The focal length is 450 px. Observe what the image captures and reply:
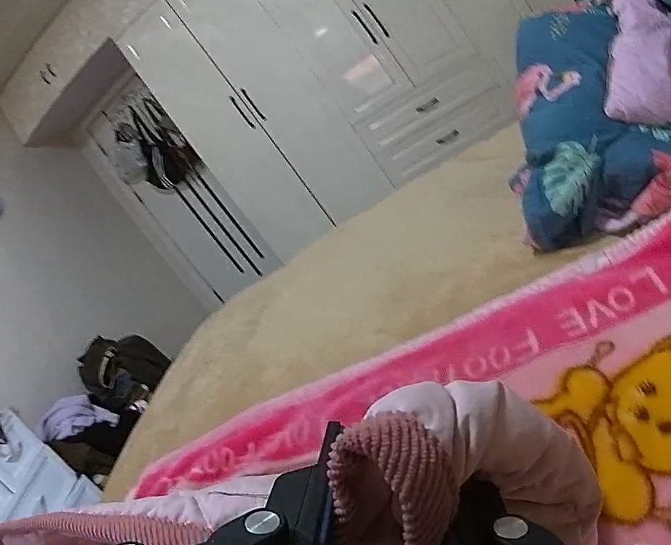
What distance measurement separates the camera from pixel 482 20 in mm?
2048

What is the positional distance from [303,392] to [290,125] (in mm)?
1997

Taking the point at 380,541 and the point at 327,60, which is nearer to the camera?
the point at 380,541

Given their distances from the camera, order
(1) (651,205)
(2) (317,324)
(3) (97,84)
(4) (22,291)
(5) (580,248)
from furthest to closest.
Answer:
(3) (97,84) → (4) (22,291) → (2) (317,324) → (5) (580,248) → (1) (651,205)

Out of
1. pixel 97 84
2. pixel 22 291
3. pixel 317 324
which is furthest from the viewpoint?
pixel 97 84

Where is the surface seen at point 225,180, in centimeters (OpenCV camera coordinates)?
(-64.6, -54.5, 254.0)

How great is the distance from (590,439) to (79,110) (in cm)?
357.8

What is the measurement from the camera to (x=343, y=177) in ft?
8.153

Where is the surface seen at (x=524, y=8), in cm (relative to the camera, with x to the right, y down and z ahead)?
(96.7, -149.0, 198.0)

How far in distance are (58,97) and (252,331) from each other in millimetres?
2434

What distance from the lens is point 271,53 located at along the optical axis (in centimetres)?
223.4

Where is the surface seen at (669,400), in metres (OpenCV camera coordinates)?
(0.265, 0.096, 0.272)

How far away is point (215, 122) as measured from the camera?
2.408m

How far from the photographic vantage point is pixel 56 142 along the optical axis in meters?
2.874

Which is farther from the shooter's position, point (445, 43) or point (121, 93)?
point (121, 93)

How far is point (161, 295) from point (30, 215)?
1.183 m

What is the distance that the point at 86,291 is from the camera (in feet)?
8.324

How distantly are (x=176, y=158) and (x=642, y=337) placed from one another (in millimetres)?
3202

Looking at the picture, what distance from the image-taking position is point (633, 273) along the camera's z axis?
423 mm

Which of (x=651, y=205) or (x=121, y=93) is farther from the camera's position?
(x=121, y=93)

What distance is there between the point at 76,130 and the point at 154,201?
3.058 feet

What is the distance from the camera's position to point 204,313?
3529 millimetres

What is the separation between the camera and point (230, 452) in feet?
2.112
